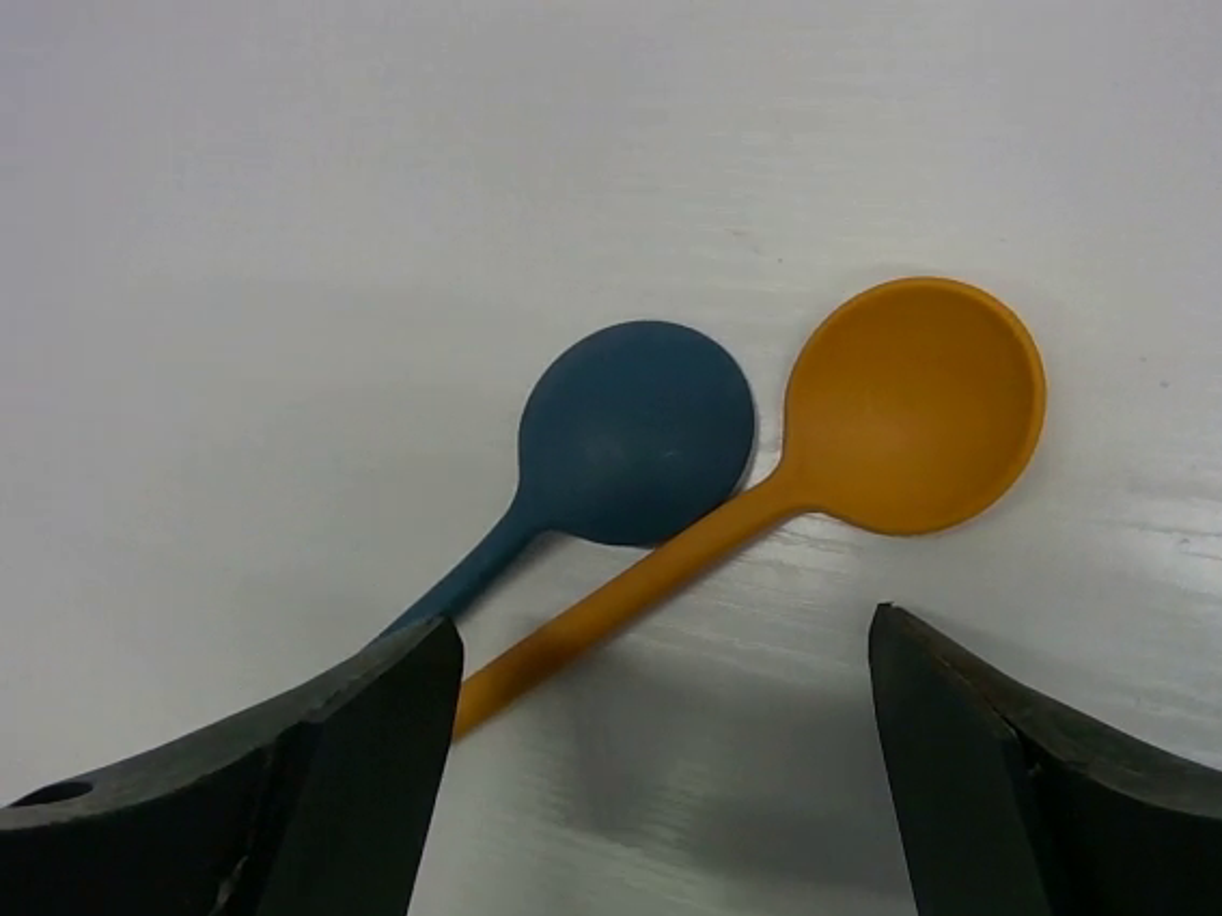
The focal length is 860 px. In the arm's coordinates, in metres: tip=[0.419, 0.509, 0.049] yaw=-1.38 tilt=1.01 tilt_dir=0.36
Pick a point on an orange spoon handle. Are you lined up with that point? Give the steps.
Orange spoon handle: at (669, 570)
Where the gripper would land, going straight down: (683, 632)
Offset right in the image ≈ -0.001 m
Offset up in the image ≈ 0.011 m
Image right, in the arm's axes = (cos(yaw), sin(yaw)) = (cos(-1.38), sin(-1.38)) = (0.190, -0.982)
Image up, in the arm's axes = (-sin(yaw), cos(yaw)) = (0.982, 0.190)
Move = offset right · image right + offset up · image up = -0.001 · (0.190, -0.982) + 0.011 · (0.982, 0.190) = (0.011, 0.003) m
Target = tip + move = (0.419, 0.509) + (0.011, 0.003) = (0.430, 0.512) m
Length of the move = √(0.011² + 0.003²) = 0.011 m
Lined up (within 0.02 m)? 0.011 < 0.02, so yes
